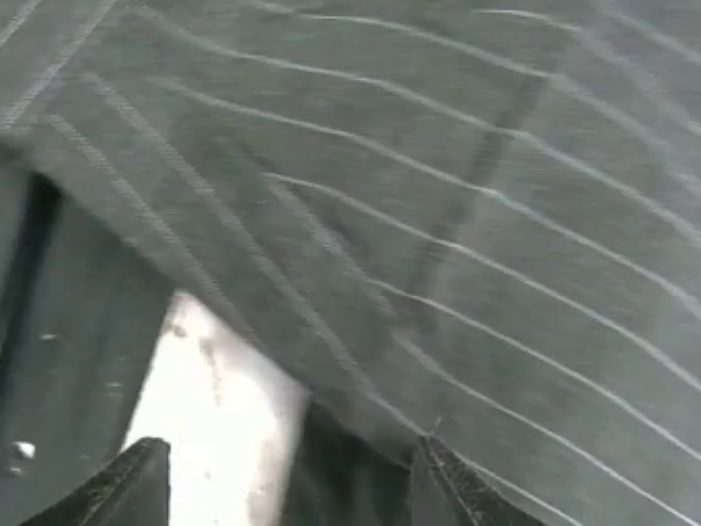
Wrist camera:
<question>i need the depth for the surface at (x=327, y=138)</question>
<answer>approximately 176mm</answer>
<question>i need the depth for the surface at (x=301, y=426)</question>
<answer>approximately 192mm</answer>
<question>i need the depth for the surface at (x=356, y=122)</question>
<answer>approximately 177mm</answer>
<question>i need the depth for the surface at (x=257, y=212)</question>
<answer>approximately 175mm</answer>
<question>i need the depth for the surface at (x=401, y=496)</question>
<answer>approximately 187mm</answer>
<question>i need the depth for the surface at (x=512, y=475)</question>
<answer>approximately 181mm</answer>
